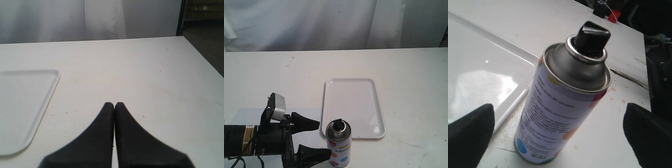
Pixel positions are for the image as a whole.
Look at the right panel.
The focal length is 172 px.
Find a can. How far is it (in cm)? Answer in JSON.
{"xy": [563, 109], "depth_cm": 12.5}
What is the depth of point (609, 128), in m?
0.27
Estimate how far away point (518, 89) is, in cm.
25.7
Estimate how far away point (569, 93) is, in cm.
11.6
